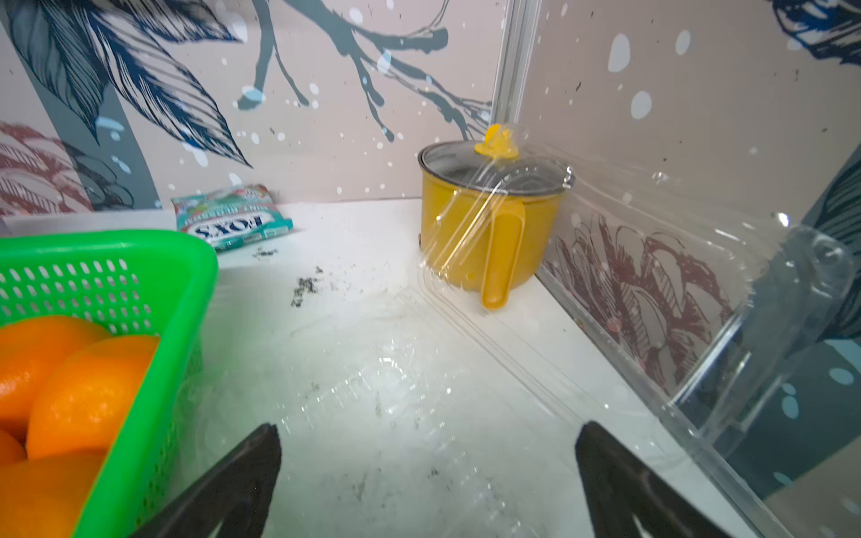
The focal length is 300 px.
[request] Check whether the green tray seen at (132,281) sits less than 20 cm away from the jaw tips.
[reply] nope
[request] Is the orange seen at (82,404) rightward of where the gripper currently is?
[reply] nope
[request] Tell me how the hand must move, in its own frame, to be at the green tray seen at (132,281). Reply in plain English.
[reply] The hand-frame displacement from the fingertips to the green tray seen at (132,281) is 22.5 cm left, 2.3 cm down and 13.4 cm forward.
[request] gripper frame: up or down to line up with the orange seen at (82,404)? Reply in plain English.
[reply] To aim directly at the orange seen at (82,404), the end effector must shift, in its own frame, down.
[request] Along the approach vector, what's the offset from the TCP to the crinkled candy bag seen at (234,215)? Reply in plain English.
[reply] That'd be 31.4 cm.
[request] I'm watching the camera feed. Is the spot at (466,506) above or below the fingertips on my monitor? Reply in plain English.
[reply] The spot at (466,506) appears below the fingertips in the image.
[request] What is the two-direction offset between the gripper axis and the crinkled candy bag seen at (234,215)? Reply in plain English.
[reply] Move the gripper 25.6 cm left and 3.3 cm down.
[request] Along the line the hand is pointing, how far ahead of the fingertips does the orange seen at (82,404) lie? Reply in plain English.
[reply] Still 4.2 cm.
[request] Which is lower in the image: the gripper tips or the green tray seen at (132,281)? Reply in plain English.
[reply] The gripper tips are lower in the image.
